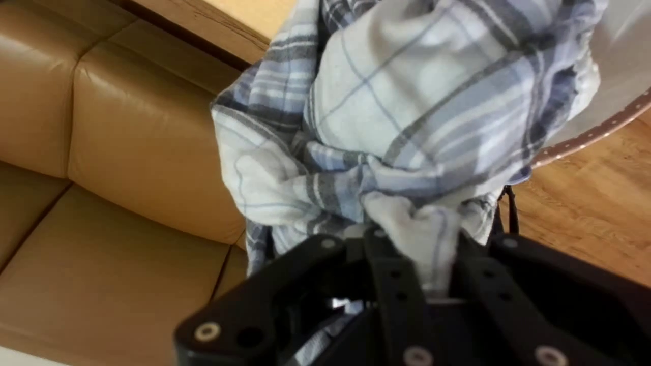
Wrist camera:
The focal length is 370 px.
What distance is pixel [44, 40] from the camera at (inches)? 35.1 in from the camera.
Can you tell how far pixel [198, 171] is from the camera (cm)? Pixel [198, 171] sits about 108.5 cm away.
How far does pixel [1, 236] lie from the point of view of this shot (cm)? Looks like 103.9 cm.
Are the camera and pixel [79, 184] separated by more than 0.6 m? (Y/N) Y
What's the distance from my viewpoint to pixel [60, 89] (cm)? About 94.6 cm from the camera.
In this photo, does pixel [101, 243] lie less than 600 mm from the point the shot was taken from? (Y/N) N
